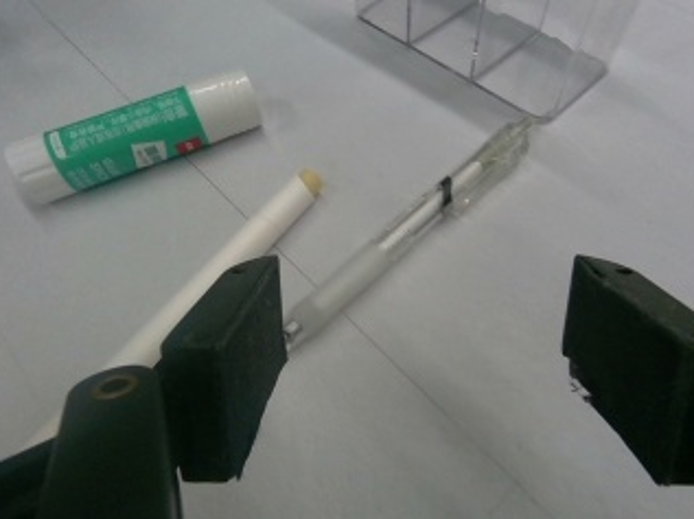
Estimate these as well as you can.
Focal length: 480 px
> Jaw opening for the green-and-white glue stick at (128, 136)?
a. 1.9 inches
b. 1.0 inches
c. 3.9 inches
b
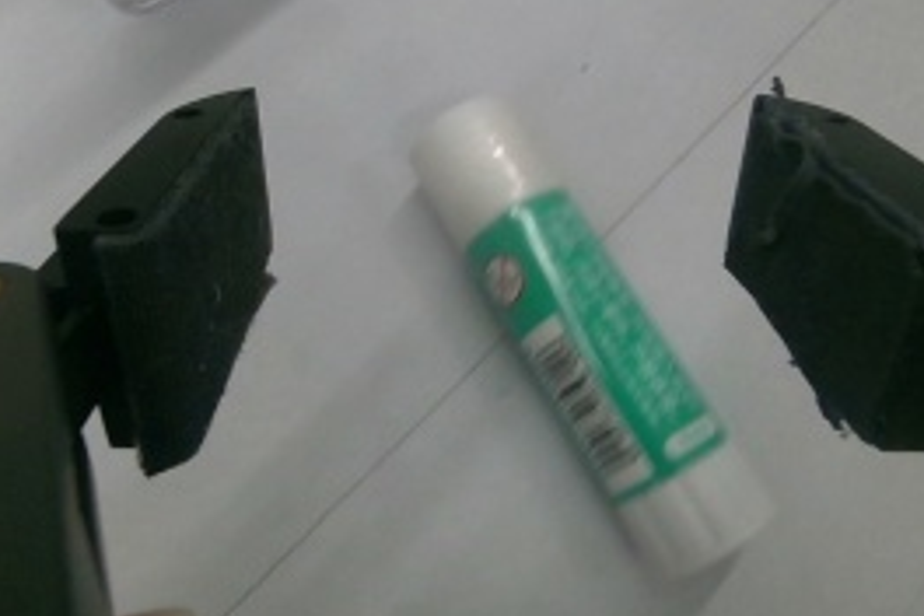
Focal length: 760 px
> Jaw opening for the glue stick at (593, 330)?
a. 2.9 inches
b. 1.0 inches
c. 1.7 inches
b
